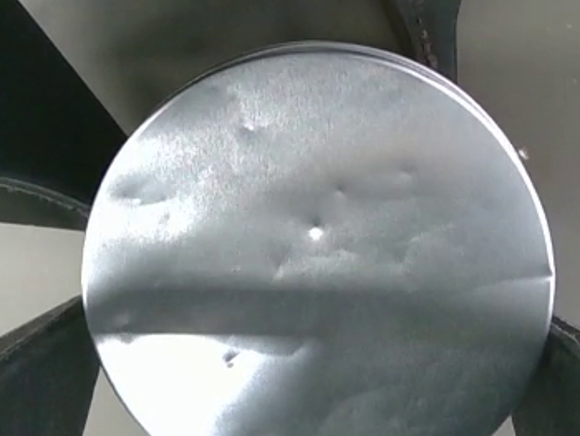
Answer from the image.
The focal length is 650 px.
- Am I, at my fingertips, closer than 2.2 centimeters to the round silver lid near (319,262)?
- No
